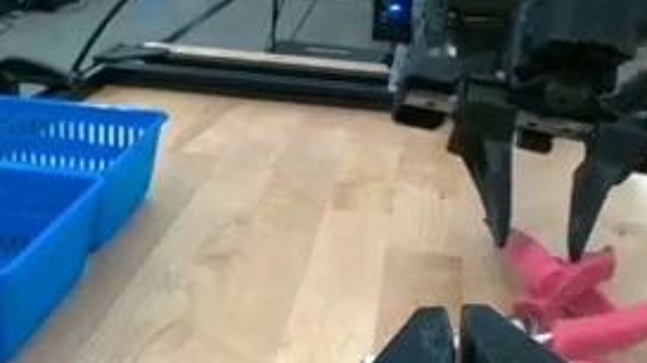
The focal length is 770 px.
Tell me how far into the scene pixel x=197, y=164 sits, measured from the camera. 60.5 centimeters.
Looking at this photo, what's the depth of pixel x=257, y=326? 40.8 centimeters.
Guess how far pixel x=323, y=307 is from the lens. 42.7 centimeters.
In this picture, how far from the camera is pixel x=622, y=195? 58.5 centimeters.
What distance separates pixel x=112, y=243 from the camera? 48.6 centimeters.
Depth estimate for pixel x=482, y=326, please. 9.6 centimeters.
